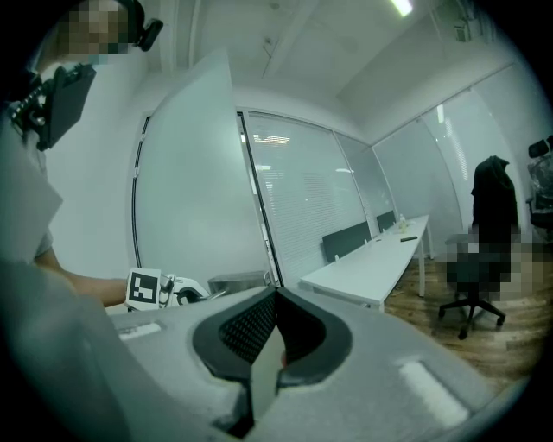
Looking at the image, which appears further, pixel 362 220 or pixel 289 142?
pixel 362 220

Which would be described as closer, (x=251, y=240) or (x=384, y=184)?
(x=251, y=240)

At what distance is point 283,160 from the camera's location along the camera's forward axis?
42.69 inches

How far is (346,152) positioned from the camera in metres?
1.539

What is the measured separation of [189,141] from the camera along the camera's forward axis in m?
0.773

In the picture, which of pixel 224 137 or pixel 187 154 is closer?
pixel 187 154

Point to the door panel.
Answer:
(186, 173)

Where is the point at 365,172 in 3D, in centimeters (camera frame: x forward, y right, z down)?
(163.9, 124.2, -71.0)

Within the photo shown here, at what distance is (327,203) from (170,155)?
4.401 ft

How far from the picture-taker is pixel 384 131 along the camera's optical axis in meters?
1.678

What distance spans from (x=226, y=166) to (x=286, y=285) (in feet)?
3.132

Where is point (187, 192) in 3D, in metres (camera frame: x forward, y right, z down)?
(0.726, -0.589, -0.179)

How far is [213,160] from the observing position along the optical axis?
2.725ft

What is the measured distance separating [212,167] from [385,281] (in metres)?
1.235

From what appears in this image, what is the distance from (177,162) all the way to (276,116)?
3.524 feet

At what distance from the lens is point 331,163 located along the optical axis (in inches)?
53.01

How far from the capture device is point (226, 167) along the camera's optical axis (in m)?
0.864

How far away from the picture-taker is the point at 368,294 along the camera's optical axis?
1.493 ft
